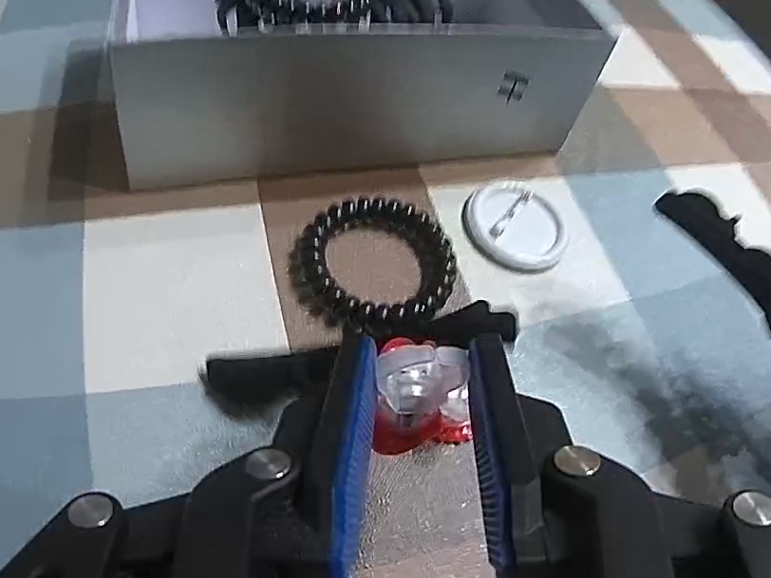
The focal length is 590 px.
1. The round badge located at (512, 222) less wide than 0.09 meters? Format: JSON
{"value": true}
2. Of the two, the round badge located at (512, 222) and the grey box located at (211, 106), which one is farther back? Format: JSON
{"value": "round badge"}
